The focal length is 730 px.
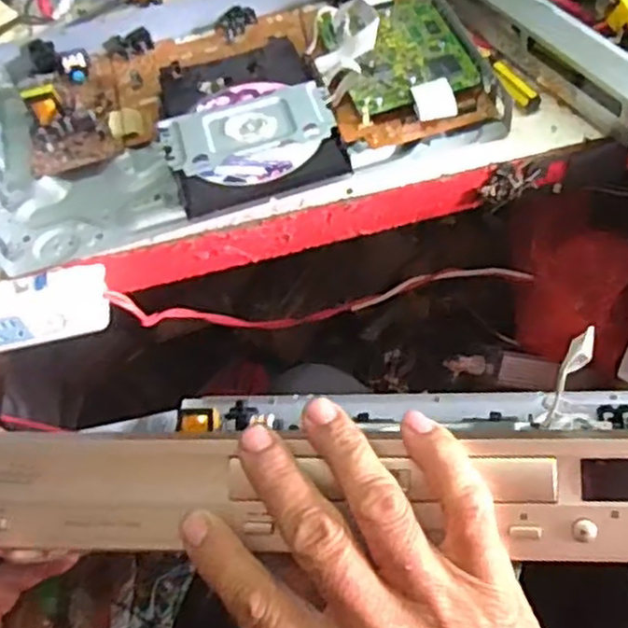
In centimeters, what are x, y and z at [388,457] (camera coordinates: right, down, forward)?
(3.2, 5.9, 30.0)

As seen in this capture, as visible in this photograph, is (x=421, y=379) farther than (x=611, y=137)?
Yes

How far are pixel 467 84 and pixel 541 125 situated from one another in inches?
2.85

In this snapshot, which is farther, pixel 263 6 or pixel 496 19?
pixel 263 6

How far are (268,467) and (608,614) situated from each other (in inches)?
11.99

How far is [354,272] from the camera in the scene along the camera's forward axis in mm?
910

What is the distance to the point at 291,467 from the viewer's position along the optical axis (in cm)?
29.5

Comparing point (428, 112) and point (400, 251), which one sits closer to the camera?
point (428, 112)

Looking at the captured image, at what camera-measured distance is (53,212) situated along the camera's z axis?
61.9 centimetres

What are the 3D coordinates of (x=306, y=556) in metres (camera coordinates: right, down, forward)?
(-0.002, 0.090, 0.275)

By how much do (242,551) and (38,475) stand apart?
0.361 feet

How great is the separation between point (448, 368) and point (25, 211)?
1.576ft

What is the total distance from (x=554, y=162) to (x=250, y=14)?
32.6cm

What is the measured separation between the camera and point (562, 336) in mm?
789

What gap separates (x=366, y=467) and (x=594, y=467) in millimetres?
92

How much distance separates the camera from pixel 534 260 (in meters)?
0.771

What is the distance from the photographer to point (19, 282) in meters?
0.577

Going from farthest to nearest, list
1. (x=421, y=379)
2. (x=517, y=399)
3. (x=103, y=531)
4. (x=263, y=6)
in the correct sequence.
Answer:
(x=421, y=379) → (x=263, y=6) → (x=517, y=399) → (x=103, y=531)

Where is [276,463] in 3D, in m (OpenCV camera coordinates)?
(-0.014, 0.059, 0.295)

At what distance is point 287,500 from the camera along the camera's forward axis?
284 mm

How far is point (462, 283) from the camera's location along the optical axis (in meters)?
0.877

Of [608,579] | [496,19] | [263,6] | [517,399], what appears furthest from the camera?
[263,6]

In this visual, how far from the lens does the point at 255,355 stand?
0.941 m
